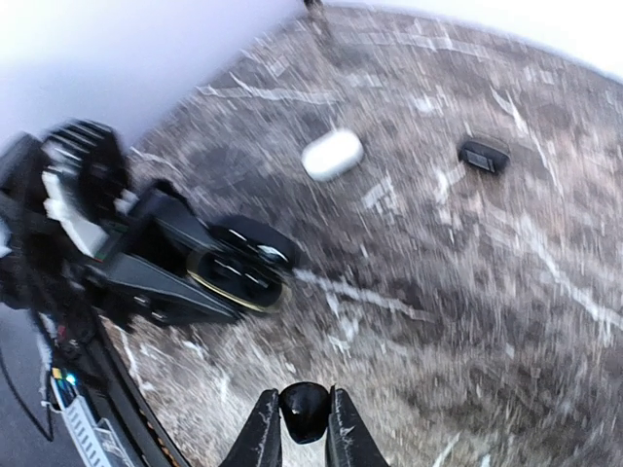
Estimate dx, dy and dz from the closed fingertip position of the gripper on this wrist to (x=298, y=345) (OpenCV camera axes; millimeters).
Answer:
(-4, 44, 182)

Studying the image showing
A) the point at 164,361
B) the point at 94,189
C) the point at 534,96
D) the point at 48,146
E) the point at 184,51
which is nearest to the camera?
the point at 48,146

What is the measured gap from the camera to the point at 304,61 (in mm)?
498

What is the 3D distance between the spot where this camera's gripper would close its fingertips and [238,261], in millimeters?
91

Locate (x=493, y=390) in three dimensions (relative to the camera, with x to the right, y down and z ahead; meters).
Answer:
(0.146, 0.119, 0.207)

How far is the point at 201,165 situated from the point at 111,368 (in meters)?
0.285

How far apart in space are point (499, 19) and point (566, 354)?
1.688ft

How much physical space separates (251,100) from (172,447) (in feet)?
1.531

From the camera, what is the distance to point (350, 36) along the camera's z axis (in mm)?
504

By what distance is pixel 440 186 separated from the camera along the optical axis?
309 mm

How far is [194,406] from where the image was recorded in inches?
10.70

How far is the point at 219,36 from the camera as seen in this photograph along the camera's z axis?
1.906 feet

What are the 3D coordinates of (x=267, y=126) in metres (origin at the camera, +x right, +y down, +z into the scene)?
(-0.047, -0.145, 0.434)

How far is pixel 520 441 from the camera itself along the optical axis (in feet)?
0.589

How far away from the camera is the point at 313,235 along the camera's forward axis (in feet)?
1.067

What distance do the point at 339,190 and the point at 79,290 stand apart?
0.259 m

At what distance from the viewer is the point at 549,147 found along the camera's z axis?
0.289 metres

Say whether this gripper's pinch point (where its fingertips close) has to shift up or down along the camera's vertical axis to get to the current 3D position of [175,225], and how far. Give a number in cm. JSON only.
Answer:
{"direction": "up", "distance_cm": 5.7}

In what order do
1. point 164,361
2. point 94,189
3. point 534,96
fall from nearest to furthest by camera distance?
point 94,189 → point 164,361 → point 534,96

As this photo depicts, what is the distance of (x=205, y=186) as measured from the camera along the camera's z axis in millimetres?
411

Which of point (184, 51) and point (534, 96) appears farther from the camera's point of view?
point (184, 51)

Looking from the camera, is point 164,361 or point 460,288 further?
point 164,361

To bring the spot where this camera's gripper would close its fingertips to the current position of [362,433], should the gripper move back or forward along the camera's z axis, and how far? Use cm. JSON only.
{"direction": "back", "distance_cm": 2.6}

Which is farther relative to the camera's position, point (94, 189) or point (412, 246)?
point (412, 246)

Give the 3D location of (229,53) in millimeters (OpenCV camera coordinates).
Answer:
(-152, -377, 618)

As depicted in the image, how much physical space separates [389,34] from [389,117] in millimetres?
221

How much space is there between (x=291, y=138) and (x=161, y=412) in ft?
1.134
